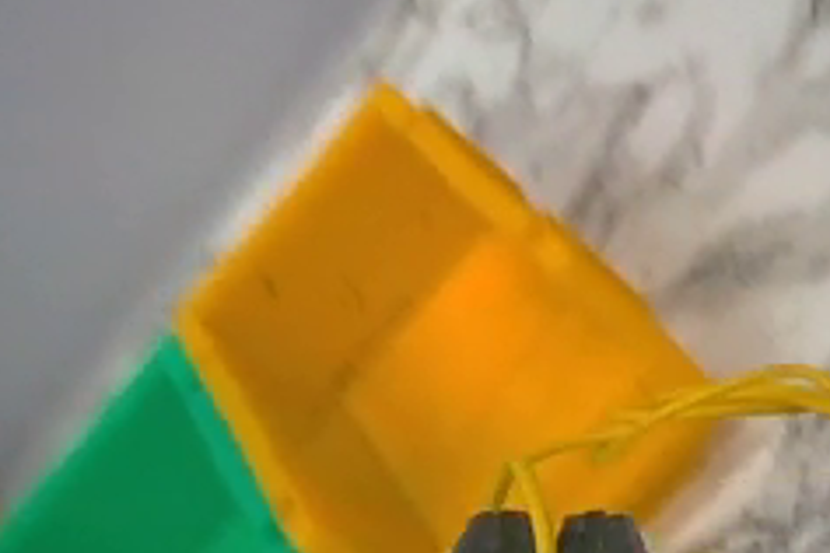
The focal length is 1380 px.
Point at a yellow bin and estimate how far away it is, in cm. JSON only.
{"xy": [407, 330], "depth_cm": 54.4}
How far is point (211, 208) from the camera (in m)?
0.68
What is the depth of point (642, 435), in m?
0.41
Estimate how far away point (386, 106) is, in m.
0.49
